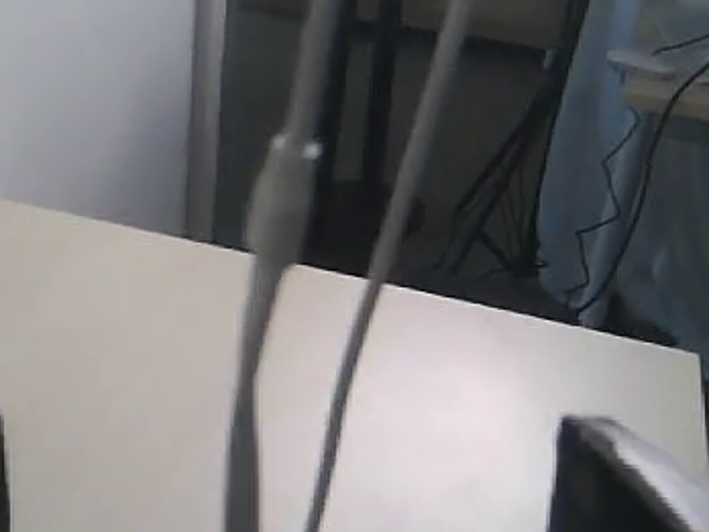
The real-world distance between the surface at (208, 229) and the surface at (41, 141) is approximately 62.1 cm.
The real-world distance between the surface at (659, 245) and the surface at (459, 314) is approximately 180.4 cm.
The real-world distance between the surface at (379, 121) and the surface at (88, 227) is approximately 221.1 cm.
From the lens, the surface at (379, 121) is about 316.9 cm away.
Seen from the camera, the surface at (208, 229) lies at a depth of 174.5 cm.
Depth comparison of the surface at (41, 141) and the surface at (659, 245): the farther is the surface at (659, 245).
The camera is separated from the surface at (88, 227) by 102.8 cm.
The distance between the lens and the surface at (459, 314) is 94.4 cm.
